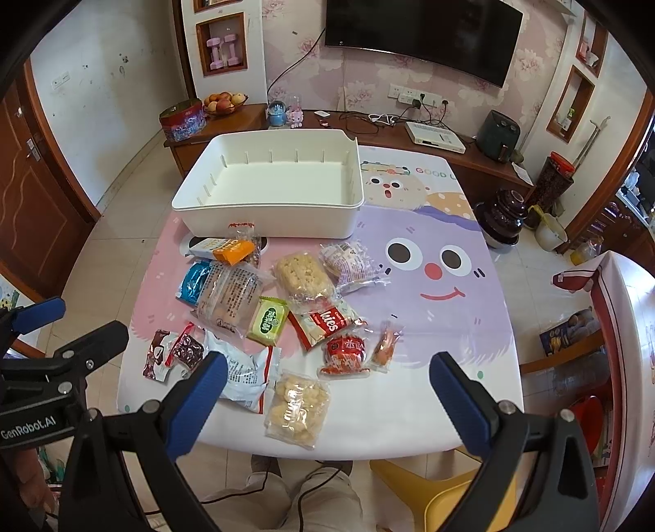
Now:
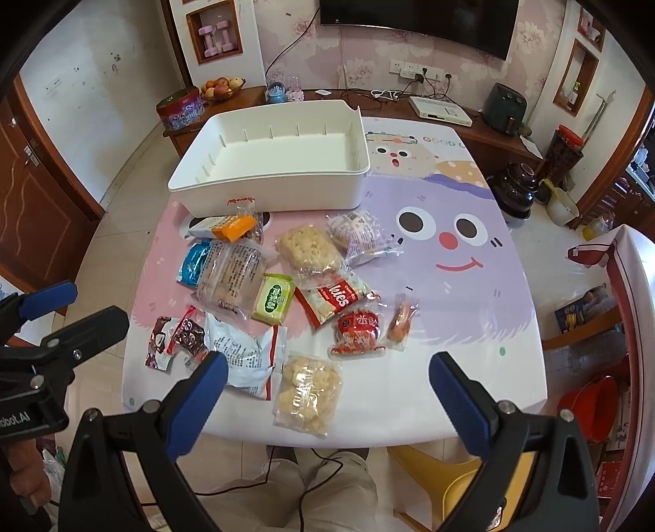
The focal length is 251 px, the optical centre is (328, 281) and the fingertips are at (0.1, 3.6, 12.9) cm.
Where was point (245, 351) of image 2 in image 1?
[242, 368]
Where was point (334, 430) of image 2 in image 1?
[321, 443]
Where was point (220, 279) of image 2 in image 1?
[220, 300]
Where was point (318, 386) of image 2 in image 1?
[308, 402]
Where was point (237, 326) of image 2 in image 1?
[234, 344]
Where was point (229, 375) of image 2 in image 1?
[226, 388]
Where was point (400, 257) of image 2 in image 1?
[387, 286]
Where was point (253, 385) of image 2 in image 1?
[248, 399]
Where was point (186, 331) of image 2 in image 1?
[185, 346]
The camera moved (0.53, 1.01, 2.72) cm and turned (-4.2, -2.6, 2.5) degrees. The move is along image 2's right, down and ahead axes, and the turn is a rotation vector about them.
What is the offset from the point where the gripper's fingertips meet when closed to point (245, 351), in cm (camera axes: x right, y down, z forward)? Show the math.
In image 1: (242, 368)
Lens distortion: too large to triangulate
Depth by eye ≈ 24.6 cm
Right of the camera ≈ -8.8 cm
Down from the camera ≈ 7.4 cm
From the fingertips = (right, down, depth) - fingertips = (-8.8, 7.4, 24.6) - (0.1, 3.6, 12.9) = (-8.9, 3.8, 11.7) cm
Is that point where the fingertips would close? no
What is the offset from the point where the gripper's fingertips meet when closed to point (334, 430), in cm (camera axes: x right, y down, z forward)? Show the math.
In image 1: (321, 443)
Lens distortion: too large to triangulate
Depth by eye ≈ 25.5 cm
Right of the camera ≈ 0.7 cm
Down from the camera ≈ 17.4 cm
From the fingertips = (right, down, depth) - fingertips = (0.7, 17.4, 25.5) - (0.1, 3.6, 12.9) = (0.6, 13.8, 12.6) cm
Is that point where the fingertips would close? no
